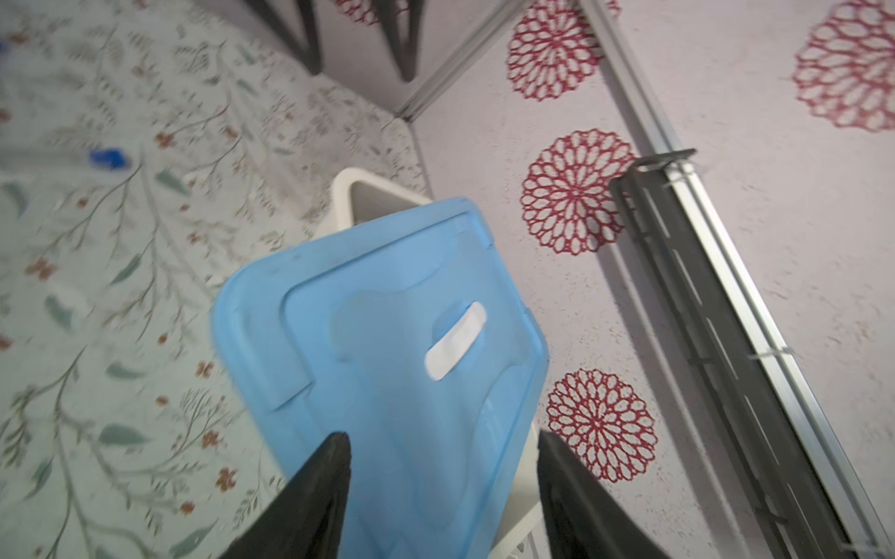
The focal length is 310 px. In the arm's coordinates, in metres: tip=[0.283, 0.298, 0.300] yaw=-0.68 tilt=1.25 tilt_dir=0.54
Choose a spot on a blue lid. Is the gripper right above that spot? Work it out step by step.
Blue lid: pixel (387, 339)
Going straight down, the gripper lands at: (186, 493)
Offset right in the image ~ 0.043 m
Offset up in the image ~ 0.079 m
Image right, in the arm's axes = (cos(yaw), sin(yaw)) = (cos(-0.68), sin(-0.68)) = (0.778, -0.629)
Image up, in the arm's axes = (-sin(yaw), cos(yaw)) = (0.629, 0.778)
Move = offset right * image right + offset up * image up = 0.043 * (0.778, -0.629) + 0.079 * (0.629, 0.778) = (0.083, 0.034) m
Target = tip + move = (0.283, 0.298) + (0.083, 0.034) = (0.366, 0.332) m
Distance to move = sqrt(0.083**2 + 0.034**2) = 0.090 m
Lined up (within 0.02 m)? 0.090 >= 0.02, so no
